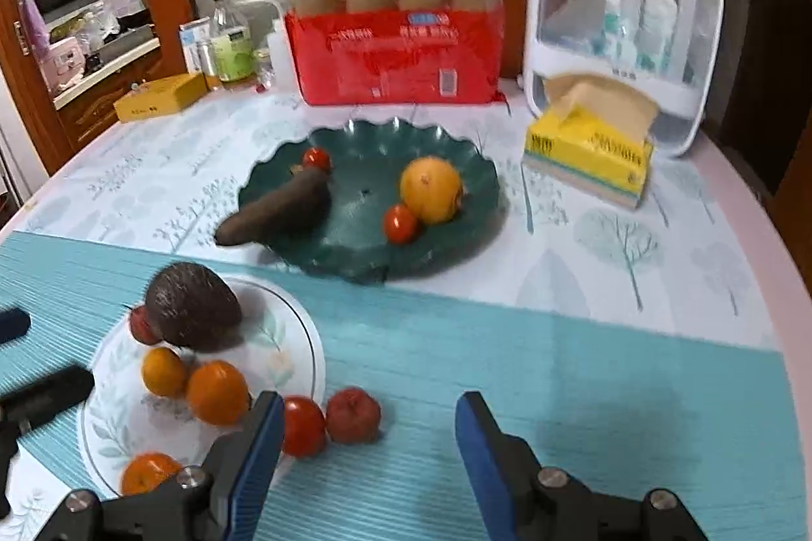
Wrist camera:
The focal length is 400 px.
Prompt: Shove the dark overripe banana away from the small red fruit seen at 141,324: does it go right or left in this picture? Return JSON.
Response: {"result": "right"}

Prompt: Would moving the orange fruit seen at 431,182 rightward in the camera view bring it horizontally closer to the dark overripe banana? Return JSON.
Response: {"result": "no"}

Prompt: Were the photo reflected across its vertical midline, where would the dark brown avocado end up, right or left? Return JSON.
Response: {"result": "right"}

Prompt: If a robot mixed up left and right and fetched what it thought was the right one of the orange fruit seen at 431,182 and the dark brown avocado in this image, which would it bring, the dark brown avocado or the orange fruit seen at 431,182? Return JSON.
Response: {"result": "the dark brown avocado"}

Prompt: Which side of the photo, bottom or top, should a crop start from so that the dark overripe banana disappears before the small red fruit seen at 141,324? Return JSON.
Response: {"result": "top"}

